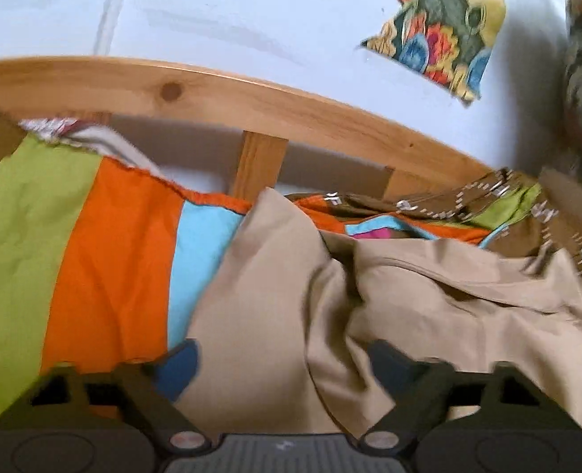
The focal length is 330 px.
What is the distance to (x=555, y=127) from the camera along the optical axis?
50.0 centimetres

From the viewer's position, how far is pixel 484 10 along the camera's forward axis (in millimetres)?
378

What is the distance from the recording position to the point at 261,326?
0.653ft

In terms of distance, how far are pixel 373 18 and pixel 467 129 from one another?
23.8 centimetres

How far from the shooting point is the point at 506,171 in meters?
0.435

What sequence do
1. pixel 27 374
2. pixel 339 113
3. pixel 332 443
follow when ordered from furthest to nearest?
pixel 339 113
pixel 27 374
pixel 332 443

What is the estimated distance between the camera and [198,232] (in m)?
0.290

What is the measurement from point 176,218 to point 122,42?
0.852 feet

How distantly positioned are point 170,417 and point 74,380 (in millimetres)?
35

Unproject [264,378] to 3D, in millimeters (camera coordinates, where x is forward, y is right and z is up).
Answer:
(174, -15, -79)

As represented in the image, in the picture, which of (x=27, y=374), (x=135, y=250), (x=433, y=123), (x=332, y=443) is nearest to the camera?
(x=332, y=443)

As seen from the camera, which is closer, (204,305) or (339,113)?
(204,305)

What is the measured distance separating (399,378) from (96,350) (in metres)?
0.187

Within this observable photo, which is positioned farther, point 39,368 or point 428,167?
point 428,167

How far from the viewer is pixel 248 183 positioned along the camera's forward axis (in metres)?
0.375

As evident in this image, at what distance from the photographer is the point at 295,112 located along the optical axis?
0.349m

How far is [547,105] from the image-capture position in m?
0.475

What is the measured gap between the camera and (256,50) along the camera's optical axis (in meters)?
0.370

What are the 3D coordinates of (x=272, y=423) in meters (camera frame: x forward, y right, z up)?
(0.156, -0.010, -0.099)

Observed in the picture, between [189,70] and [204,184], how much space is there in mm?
133

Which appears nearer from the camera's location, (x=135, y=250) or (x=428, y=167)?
(x=135, y=250)

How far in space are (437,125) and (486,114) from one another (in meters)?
0.112

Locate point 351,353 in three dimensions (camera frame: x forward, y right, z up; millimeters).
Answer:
(193, 38, -71)
